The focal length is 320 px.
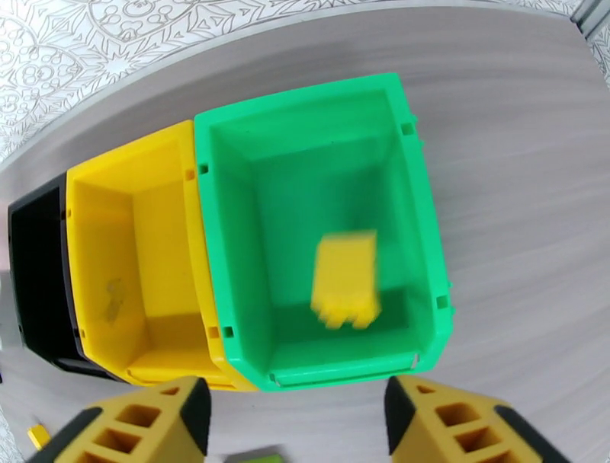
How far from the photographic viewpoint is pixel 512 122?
214 millimetres

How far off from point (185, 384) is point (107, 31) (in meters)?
0.322

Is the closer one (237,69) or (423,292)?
(423,292)

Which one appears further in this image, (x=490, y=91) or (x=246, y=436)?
(x=246, y=436)

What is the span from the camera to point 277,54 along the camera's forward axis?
0.819 ft

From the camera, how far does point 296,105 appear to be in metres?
0.165

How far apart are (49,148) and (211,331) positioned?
349mm

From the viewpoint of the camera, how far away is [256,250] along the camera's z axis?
0.714 ft

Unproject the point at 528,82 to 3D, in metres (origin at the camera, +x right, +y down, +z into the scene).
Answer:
(0.209, -0.140, 0.210)

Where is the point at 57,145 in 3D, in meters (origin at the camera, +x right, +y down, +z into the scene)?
(-0.308, -0.112, 0.296)

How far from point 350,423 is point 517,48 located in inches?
14.74

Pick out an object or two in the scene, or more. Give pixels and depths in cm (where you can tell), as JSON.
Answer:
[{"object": "green rectangular plastic bin", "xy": [229, 228], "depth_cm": 17.7}, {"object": "blurred yellow studded plastic brick", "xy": [346, 279]}]

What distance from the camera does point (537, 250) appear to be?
0.203 meters

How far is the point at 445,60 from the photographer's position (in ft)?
0.740

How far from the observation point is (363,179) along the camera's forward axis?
228 millimetres

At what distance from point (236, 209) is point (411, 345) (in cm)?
13.9

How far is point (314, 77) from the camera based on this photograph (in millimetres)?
243

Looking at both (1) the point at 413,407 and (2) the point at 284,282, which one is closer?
(1) the point at 413,407
